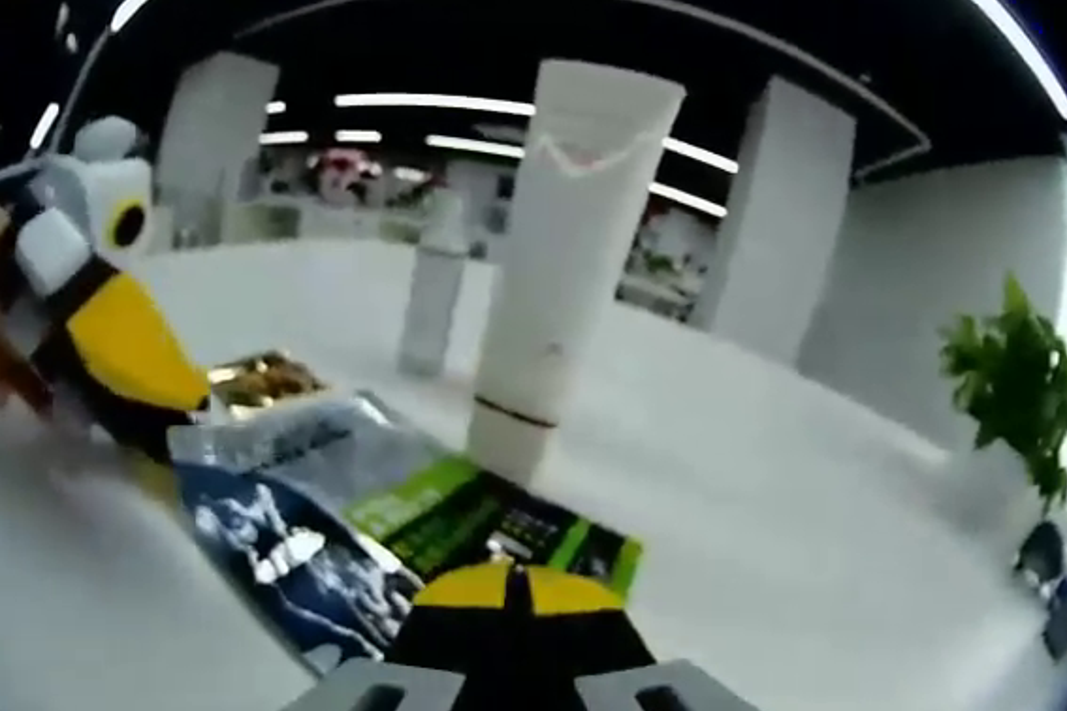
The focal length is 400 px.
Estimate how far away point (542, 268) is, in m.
0.145
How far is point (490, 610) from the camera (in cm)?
8.3
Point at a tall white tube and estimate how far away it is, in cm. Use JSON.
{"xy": [605, 121], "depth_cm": 12.4}
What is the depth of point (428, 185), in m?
3.832
